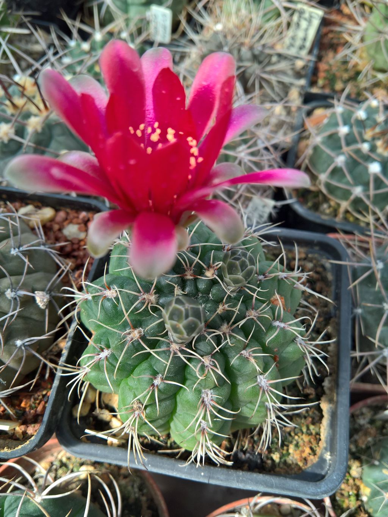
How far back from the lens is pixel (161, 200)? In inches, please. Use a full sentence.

The estimated depth of pixel (161, 200) from the camera is 3.9 in.

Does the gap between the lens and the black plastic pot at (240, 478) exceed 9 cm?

Yes.

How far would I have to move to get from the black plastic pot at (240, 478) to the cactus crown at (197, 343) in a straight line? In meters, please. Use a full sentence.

The 3D distance between the black plastic pot at (240, 478) and the cactus crown at (197, 343) comes to 0.047 m.

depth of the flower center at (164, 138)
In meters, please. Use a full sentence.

From where the picture was taken, the flower center at (164, 138) is about 0.111 m away.

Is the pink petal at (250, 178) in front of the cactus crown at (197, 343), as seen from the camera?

Yes.

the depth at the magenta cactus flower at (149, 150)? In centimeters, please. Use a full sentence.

From where the picture was taken, the magenta cactus flower at (149, 150) is about 10.8 cm away.

